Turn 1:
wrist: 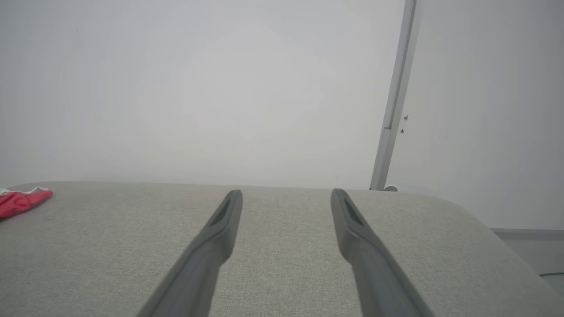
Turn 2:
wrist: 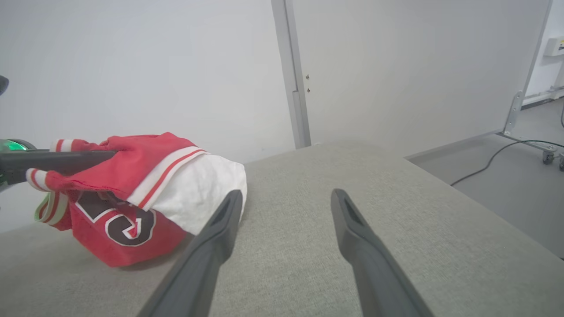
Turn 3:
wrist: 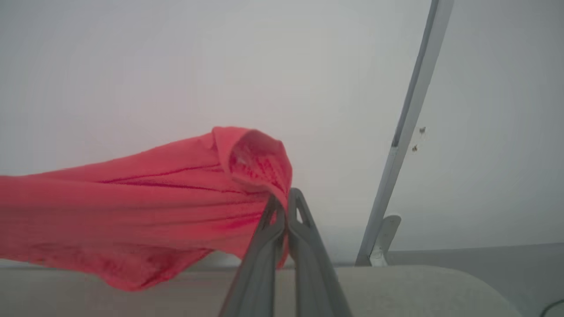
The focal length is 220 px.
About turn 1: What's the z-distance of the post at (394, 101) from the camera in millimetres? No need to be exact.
587
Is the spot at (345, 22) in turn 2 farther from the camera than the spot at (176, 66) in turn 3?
yep
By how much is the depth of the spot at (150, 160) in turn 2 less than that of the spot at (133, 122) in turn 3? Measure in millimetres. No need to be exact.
104
